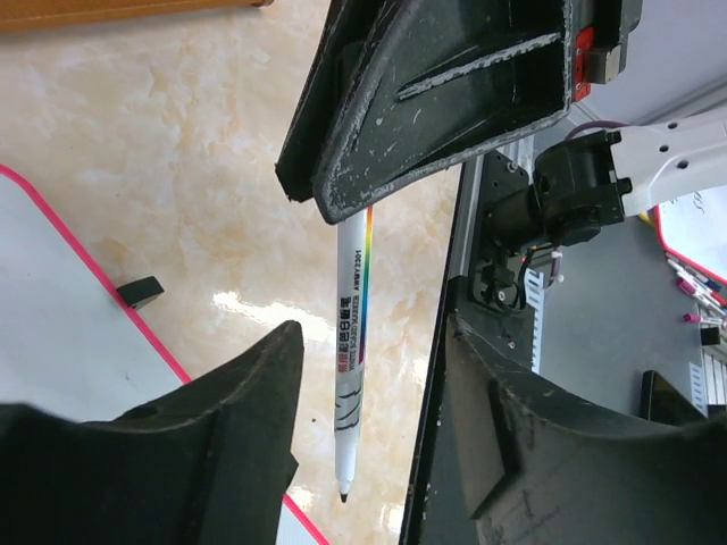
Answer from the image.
farther item, point (122,184) vs point (652,141): point (652,141)
distance from camera to point (134,92): 0.329 m
dist point (184,444) to point (57,351): 0.206 m
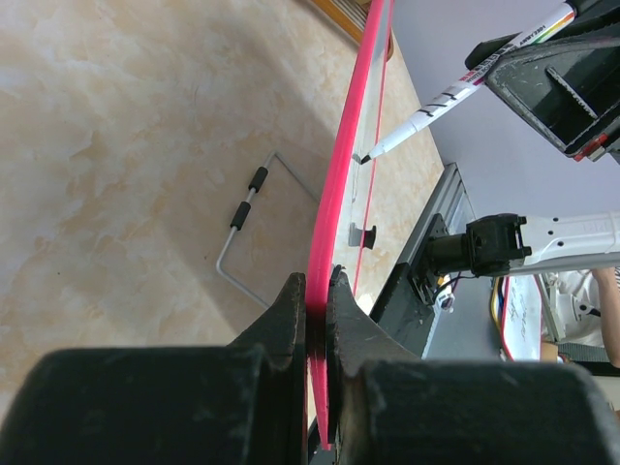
farther item, point (315,95) vs point (103,90): point (315,95)
distance from camera to point (316,138): 0.452 m
dist point (316,138) to point (315,95): 0.057 m
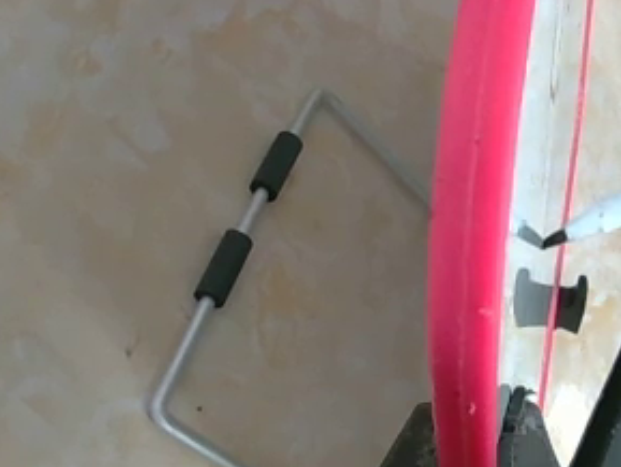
farther item, point (254,102) vs point (121,435): point (254,102)
distance from camera to point (215,453): 0.270 m
dist point (383,104) to point (121,435): 0.184 m
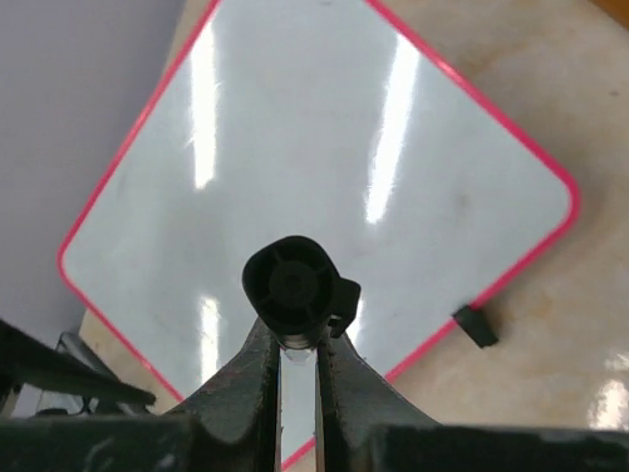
farther item, point (181,155) vs point (281,325): point (181,155)
distance from camera to point (280,301): 0.082 m
dist point (360,240) to point (617,418): 0.190 m
